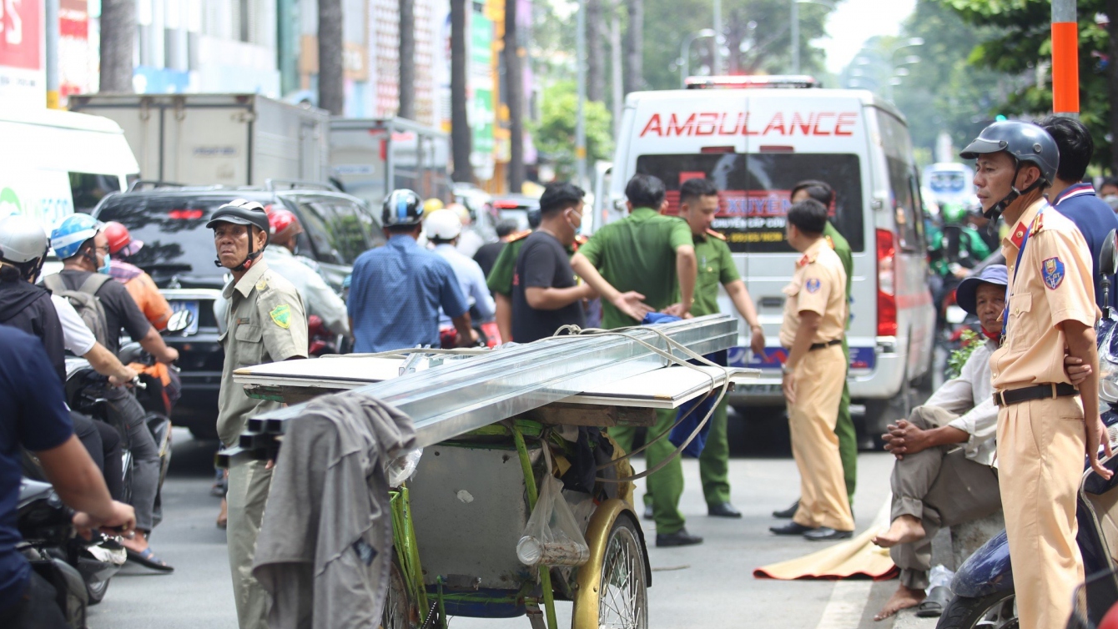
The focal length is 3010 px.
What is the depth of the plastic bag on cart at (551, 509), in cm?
885.2
